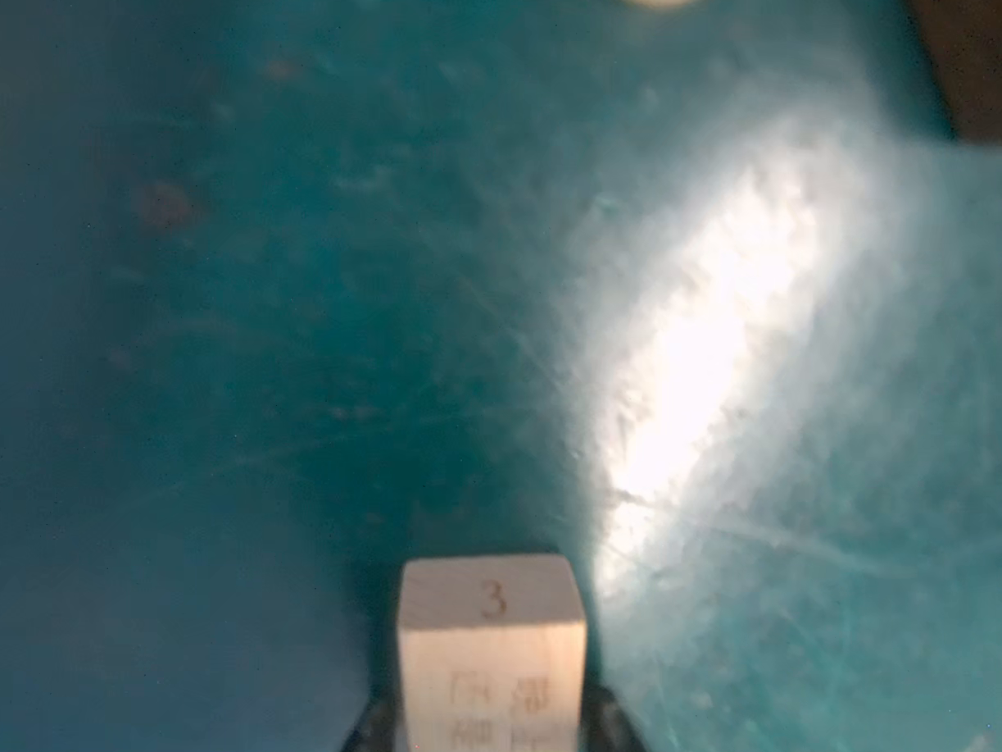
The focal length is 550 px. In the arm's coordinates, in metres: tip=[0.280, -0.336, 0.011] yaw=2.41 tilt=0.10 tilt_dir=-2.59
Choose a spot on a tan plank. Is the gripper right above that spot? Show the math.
Tan plank: at (491, 623)
Where the gripper would land: (481, 720)
Offset right in the picture: about 0.001 m
Offset up in the picture: about 0.029 m
Picture right, in the arm's axes = (cos(yaw), sin(yaw)) = (cos(2.41), sin(2.41)) = (-0.744, 0.668)
Picture up, in the arm's axes = (-sin(yaw), cos(yaw)) = (-0.668, -0.744)
Move = offset right * picture right + offset up * picture up = 0.001 * (-0.744, 0.668) + 0.029 * (-0.668, -0.744) = (-0.020, -0.021) m
Goal = tip + move = (0.280, -0.336) + (-0.020, -0.021) = (0.260, -0.357) m
Length of the move = sqrt((-0.020)^2 + (-0.021)^2) = 0.029 m
Lined up (within 0.02 m)? 0.029 >= 0.02, so no
